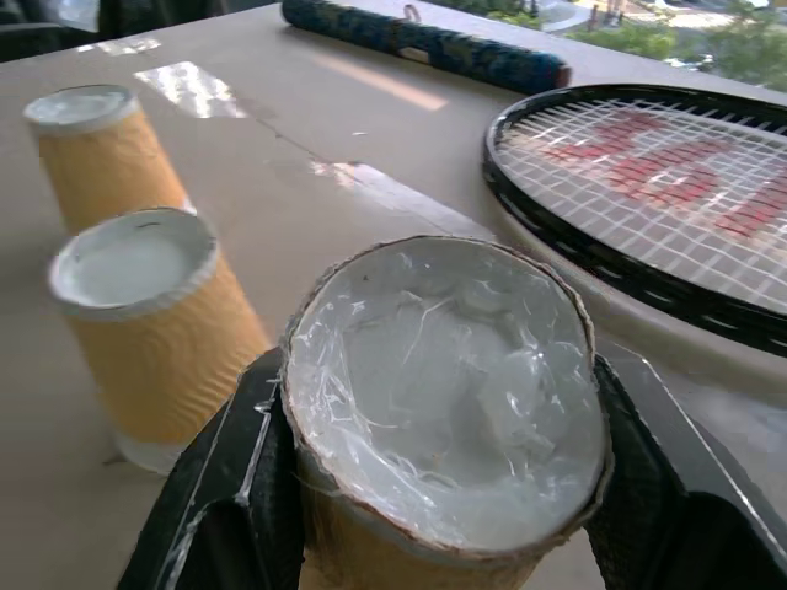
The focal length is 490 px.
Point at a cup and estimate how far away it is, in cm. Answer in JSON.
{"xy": [105, 162], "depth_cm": 25.1}
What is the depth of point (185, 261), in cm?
16.6
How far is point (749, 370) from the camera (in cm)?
21.8
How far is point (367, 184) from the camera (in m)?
0.342
